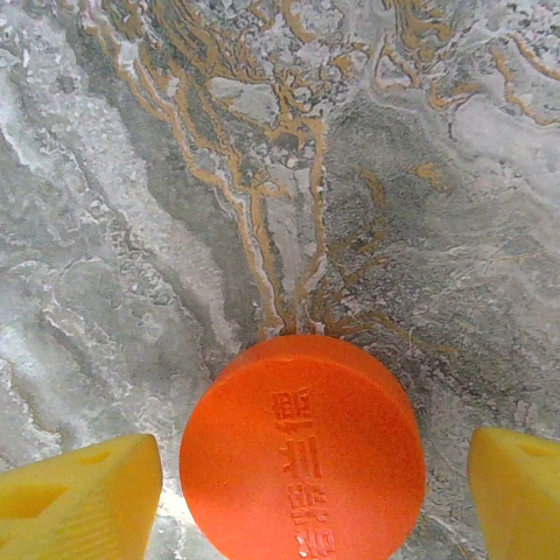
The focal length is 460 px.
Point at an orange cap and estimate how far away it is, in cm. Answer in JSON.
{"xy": [303, 457], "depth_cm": 8.4}
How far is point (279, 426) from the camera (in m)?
0.083
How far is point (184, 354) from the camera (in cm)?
11.0
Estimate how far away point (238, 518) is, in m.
0.087
